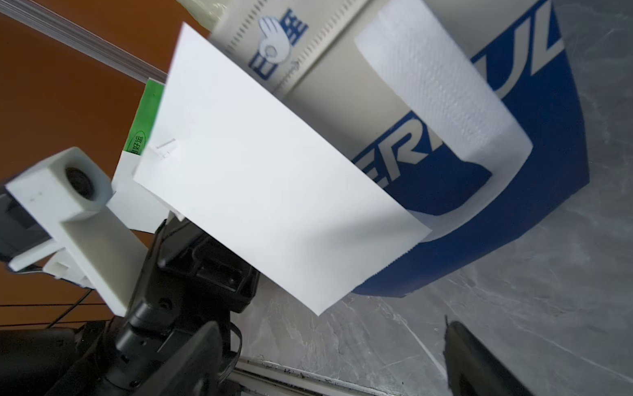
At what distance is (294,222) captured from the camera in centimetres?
14.9

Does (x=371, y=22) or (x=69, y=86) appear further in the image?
(x=69, y=86)

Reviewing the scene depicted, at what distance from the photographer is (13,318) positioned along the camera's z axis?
624mm

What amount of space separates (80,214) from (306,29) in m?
0.147

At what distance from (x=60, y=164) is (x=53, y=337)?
11.4 cm

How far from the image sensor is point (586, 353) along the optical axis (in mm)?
227

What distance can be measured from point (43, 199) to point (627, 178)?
423 millimetres

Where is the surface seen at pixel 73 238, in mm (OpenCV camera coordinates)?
(-128, 20, 155)

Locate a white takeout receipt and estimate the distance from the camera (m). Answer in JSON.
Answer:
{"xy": [272, 179], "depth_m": 0.137}

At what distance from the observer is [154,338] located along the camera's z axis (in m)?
0.162

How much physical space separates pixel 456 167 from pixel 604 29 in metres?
0.298

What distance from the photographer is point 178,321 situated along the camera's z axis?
0.545 feet

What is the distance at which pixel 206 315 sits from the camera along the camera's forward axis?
186 millimetres

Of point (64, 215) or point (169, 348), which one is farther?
point (169, 348)

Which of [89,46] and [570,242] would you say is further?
[89,46]

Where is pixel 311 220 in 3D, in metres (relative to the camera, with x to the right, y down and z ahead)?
(-0.002, 0.011, 0.147)

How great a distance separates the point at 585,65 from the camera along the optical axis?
26.3cm

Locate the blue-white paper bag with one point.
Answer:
[560, 146]

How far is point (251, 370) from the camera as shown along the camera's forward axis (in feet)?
1.691
